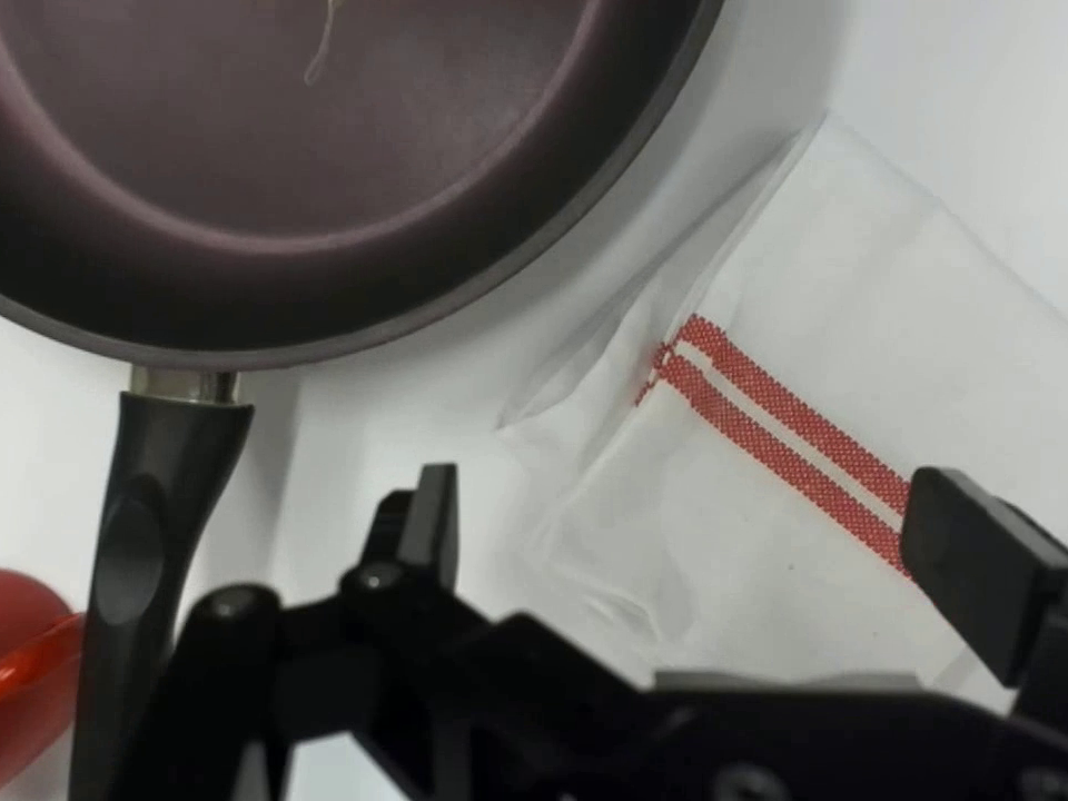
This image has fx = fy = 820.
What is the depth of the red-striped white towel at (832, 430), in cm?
27.4
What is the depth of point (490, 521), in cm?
30.0
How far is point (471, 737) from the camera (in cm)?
9.4
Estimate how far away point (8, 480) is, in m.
0.323
